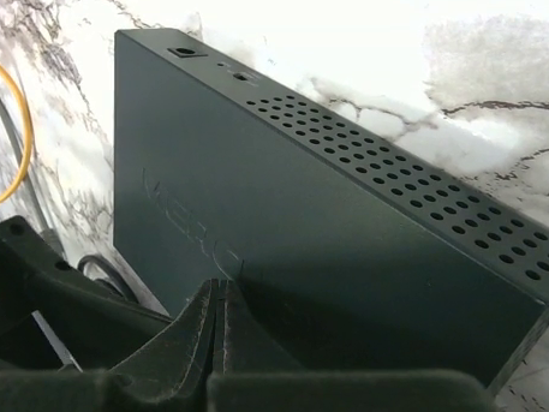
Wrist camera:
Let me know the depth of pixel (344, 69). In centimeters, please.
Approximately 13.0 cm.
distance from pixel (150, 22) to pixel (252, 88) (centimeters)?
Straight line: 8.2 cm.
I want to know how far pixel (150, 22) is from the camera. In centimeters, please.
The depth is 19.5 cm.
Which one is deeper in the image, pixel (252, 88) or pixel (502, 148)?
I think pixel (252, 88).
